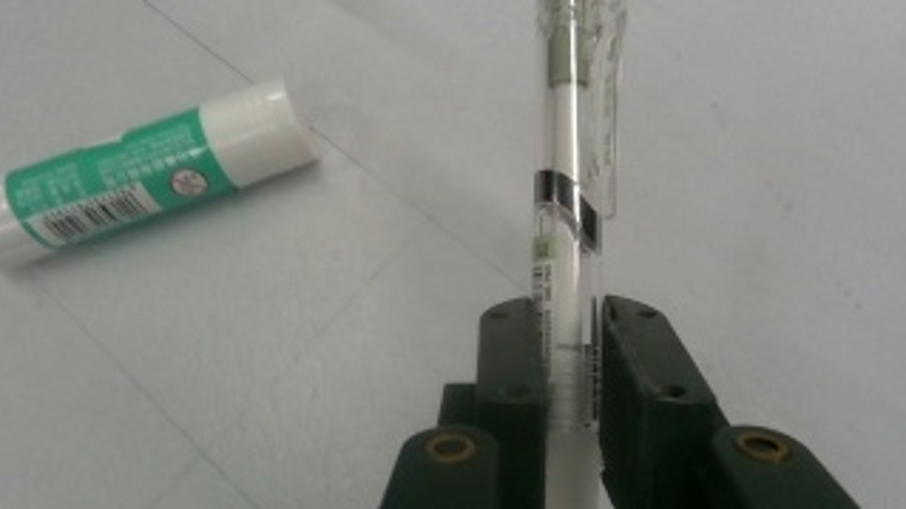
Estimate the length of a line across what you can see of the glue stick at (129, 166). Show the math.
Real span ≈ 2.4 cm
Opposite edges: (119, 136), (148, 219)
Span in the image = √((148 - 119)² + (219 - 136)²) = 88 px
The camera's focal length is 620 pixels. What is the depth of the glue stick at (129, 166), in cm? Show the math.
Depth = focal length × real span / span in the image = 620 × 2.4 / 88 = 16.9 cm
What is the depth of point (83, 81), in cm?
21.2
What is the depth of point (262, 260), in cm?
18.7
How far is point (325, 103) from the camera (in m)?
0.205
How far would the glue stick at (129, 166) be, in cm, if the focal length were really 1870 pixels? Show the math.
Depth = focal length × real span / span in the image = 1870 × 2.4 / 88 = 51.0 cm
